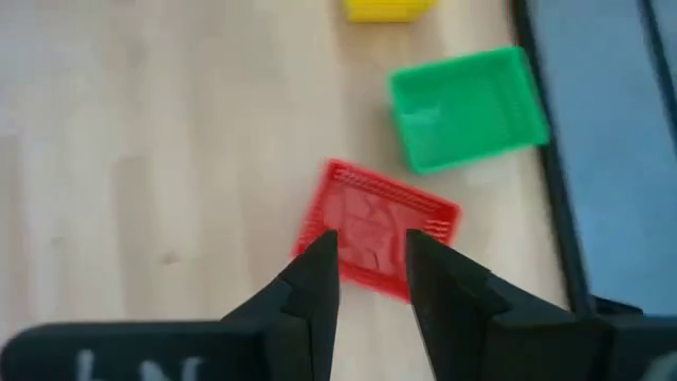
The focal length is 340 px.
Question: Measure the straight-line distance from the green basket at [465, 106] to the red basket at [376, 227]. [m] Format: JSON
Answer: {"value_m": 0.187}

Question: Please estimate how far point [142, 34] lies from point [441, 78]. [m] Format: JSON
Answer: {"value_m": 0.364}

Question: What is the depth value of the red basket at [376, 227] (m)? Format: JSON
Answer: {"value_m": 0.400}

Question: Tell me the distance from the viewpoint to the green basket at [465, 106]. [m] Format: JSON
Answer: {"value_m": 0.422}

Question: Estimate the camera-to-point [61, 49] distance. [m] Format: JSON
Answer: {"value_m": 0.404}

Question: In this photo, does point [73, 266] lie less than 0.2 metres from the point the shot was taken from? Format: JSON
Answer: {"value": false}

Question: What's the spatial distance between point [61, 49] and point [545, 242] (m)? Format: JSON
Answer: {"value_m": 0.638}

